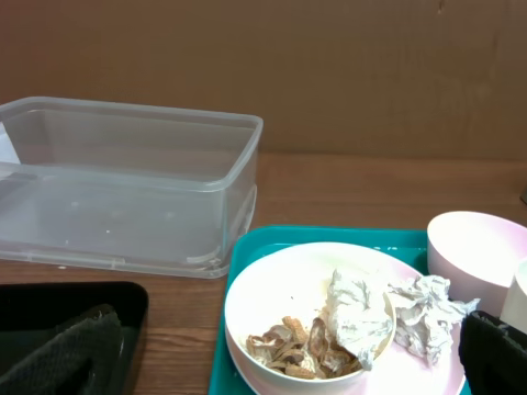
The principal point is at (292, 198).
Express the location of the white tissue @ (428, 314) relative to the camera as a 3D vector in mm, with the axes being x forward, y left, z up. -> (266, -102, -87)
